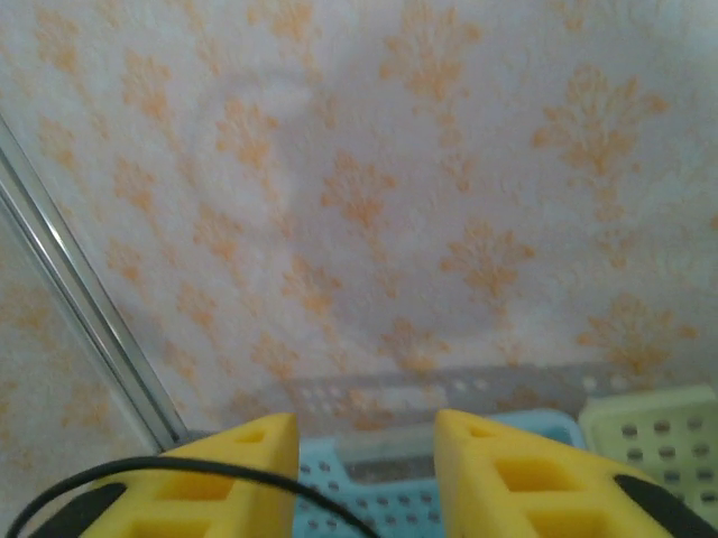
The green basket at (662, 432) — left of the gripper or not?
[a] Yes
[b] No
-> b
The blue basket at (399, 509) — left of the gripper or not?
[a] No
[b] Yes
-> a
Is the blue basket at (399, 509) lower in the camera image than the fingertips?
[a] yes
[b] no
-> a
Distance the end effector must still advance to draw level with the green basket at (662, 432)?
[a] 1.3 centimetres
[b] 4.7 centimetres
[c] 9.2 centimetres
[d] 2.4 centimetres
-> c
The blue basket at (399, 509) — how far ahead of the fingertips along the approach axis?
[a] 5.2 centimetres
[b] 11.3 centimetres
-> b
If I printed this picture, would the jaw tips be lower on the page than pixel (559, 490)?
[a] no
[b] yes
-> a
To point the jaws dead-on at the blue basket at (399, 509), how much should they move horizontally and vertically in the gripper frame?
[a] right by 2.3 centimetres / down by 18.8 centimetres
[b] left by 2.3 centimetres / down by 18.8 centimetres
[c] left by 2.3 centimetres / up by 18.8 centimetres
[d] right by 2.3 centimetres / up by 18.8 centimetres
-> a
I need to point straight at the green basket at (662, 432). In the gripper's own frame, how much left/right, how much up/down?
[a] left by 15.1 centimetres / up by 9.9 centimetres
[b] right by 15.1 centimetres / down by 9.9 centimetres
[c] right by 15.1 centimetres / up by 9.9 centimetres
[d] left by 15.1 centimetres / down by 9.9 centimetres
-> b
